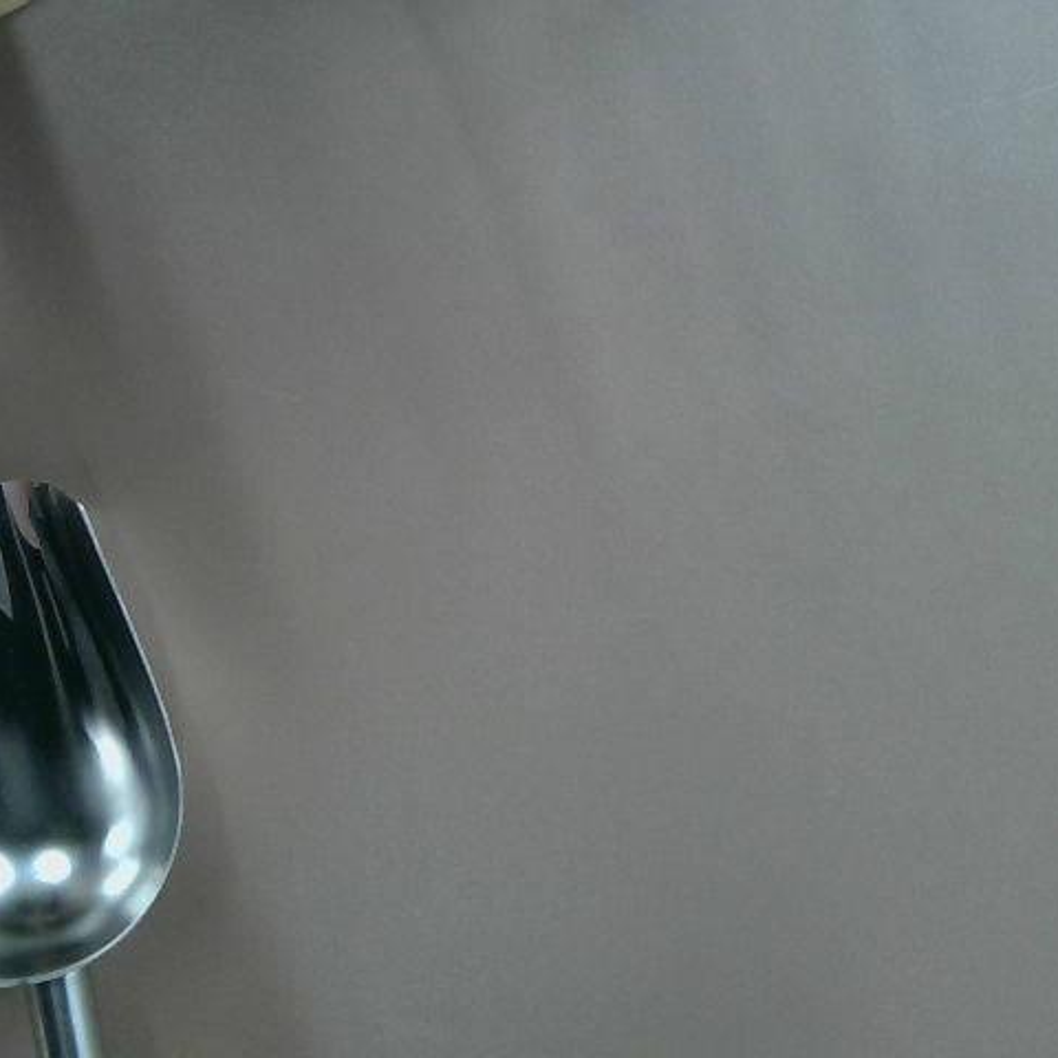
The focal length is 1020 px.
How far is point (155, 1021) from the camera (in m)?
0.342
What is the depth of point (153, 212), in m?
0.333
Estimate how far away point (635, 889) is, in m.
0.351
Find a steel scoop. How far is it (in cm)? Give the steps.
Pixel: (9, 748)
Endpoints: (14, 483), (14, 986)
Span in the image = 986 - 483 = 503 px
True span ~ 14.9 cm
Depth = focal length * true span / span in the image = 1020 * 14.9 / 503 = 30.2 cm
